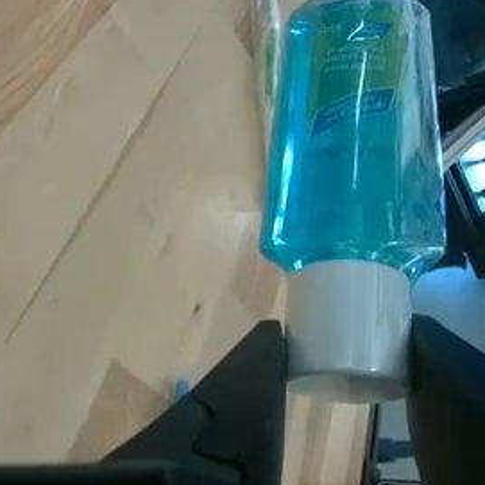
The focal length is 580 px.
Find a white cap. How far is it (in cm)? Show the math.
Position in the image: (348, 294)
Edges: (348, 260), (348, 401)
Span in the image = 401 - 260 = 141 px
Real span ≈ 2.4 cm
Depth = focal length × real span / span in the image = 580 × 2.4 / 141 = 9.9 cm
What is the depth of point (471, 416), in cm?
7.1
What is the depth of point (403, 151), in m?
0.112
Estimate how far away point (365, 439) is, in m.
0.415
